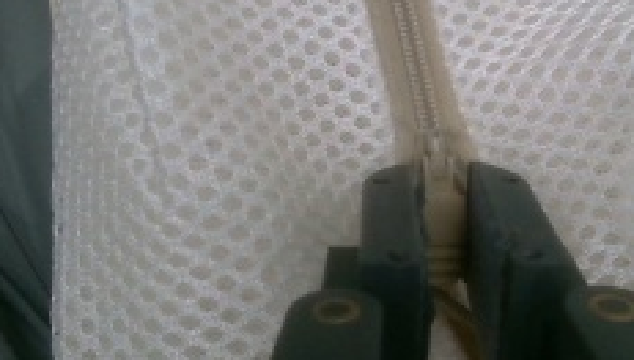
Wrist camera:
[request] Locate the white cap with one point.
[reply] I can't spot any white cap.
